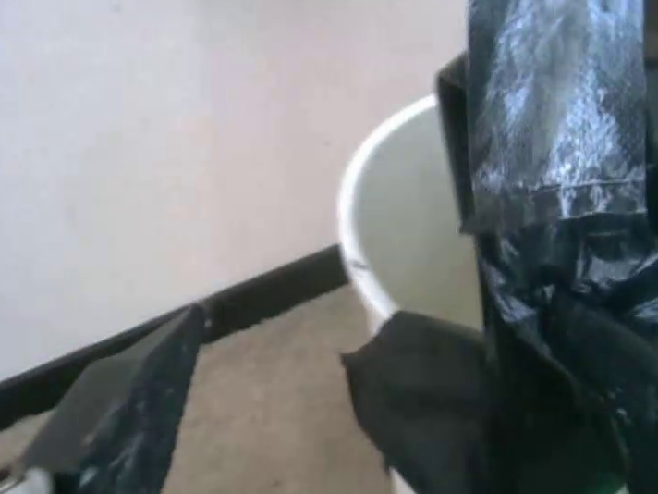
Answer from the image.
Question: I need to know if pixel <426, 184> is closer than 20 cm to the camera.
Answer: No.

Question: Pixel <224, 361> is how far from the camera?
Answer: Roughly 59.2 cm.

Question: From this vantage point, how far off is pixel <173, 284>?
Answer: Roughly 58.2 cm.

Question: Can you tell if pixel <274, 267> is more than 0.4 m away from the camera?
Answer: Yes.

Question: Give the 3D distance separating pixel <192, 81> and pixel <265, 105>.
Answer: Roughly 8.2 cm.

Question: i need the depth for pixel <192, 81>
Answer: Roughly 48.9 cm.

